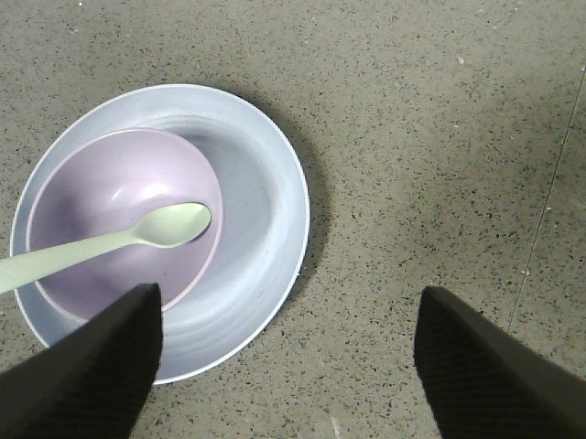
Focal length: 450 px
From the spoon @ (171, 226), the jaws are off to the right as seen in the photo.
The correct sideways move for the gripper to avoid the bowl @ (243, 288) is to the right.
